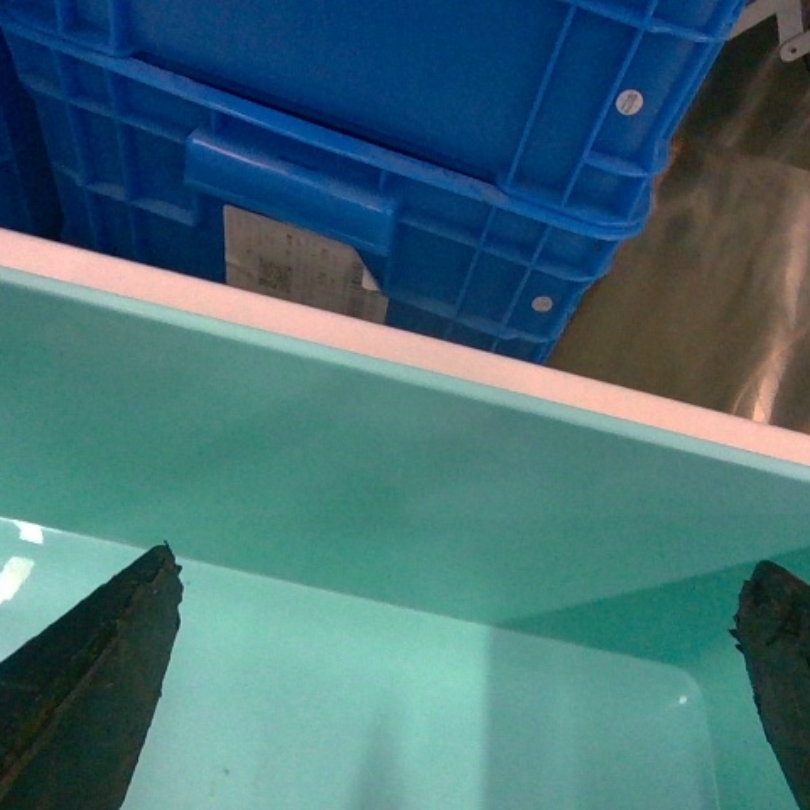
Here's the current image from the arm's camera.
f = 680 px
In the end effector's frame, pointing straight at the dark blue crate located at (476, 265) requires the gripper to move down.
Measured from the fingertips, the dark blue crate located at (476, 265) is 0.251 metres away.
